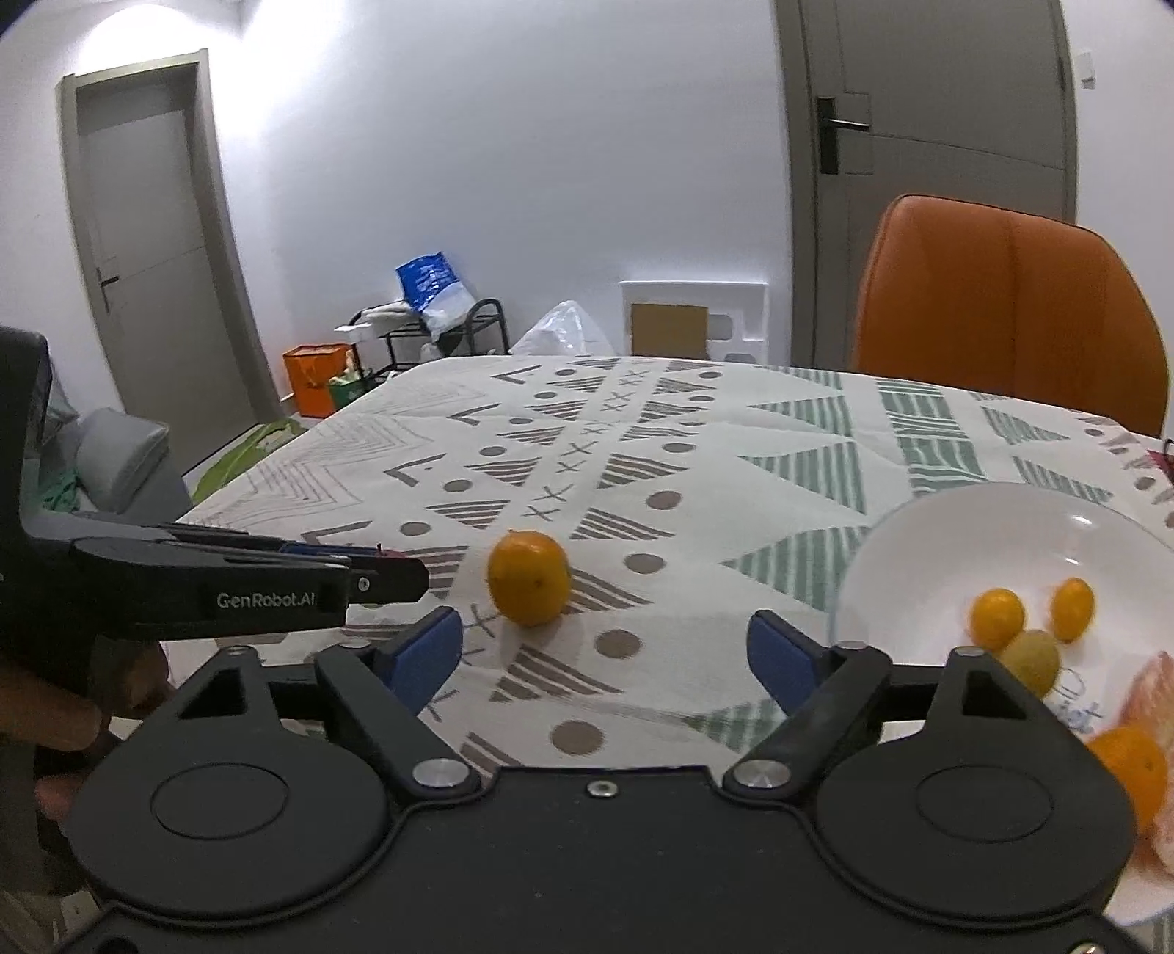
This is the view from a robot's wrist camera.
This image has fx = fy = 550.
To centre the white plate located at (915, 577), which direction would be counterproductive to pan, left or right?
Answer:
left
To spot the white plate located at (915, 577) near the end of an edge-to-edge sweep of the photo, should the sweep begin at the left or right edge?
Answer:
left
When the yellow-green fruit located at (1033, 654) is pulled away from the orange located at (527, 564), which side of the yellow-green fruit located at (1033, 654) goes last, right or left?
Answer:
left
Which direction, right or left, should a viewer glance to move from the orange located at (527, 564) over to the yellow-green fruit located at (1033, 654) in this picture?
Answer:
right
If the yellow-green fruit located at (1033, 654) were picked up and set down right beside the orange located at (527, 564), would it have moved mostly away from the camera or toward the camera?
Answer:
away from the camera
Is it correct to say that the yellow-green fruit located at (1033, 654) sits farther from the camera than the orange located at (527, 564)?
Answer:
no
